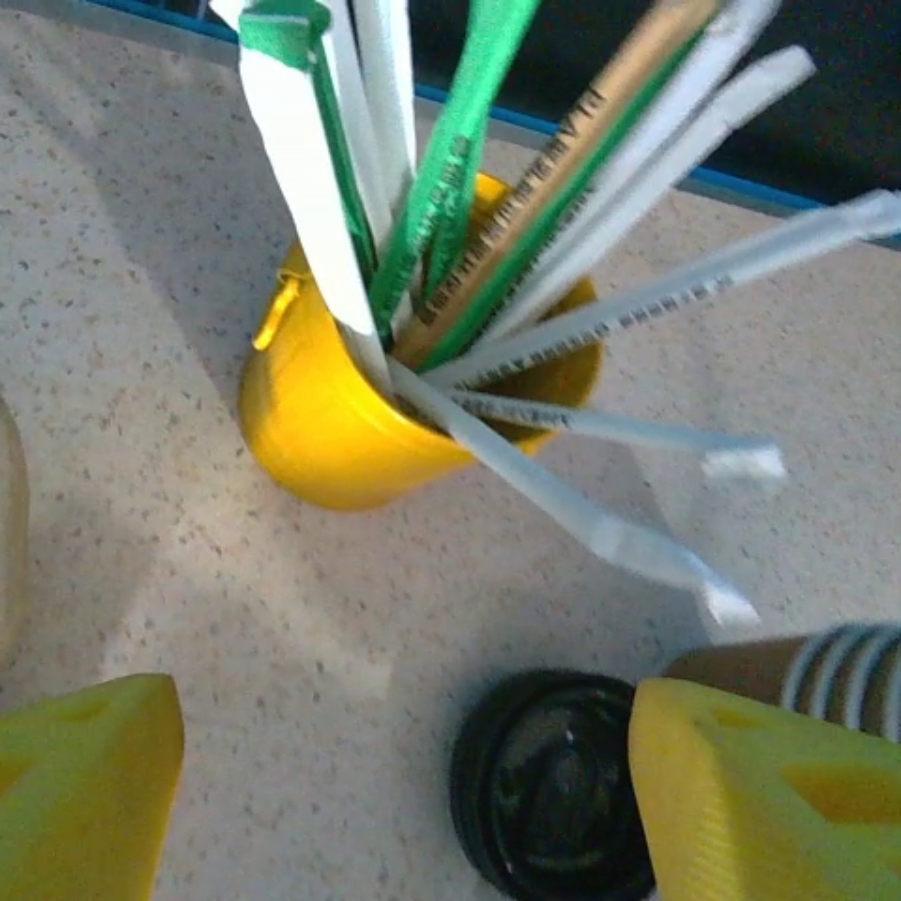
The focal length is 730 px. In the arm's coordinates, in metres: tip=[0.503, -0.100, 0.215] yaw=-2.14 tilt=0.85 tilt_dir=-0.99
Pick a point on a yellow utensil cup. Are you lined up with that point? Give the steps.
Yellow utensil cup: at (355, 404)
Going straight down, the gripper lands at: (177, 680)
Gap right in the image ≈ 0.029 m
Gap up in the image ≈ 0.078 m
Image right, in the arm's axes = (cos(yaw), sin(yaw)) = (cos(-2.14), sin(-2.14)) = (-0.539, -0.842)
Image up, in the arm's axes = (-sin(yaw), cos(yaw)) = (0.842, -0.539)
Move = gap right × image right + gap up × image up = 0.029 × (-0.539, -0.842) + 0.078 × (0.842, -0.539) = (0.050, -0.066) m
Target = tip + move = (0.503, -0.100) + (0.050, -0.066) = (0.553, -0.166) m
Distance to move = √(0.050² + (-0.066)²) = 0.083 m
Lined up (within 0.02 m)? 0.083 ≥ 0.02, so no
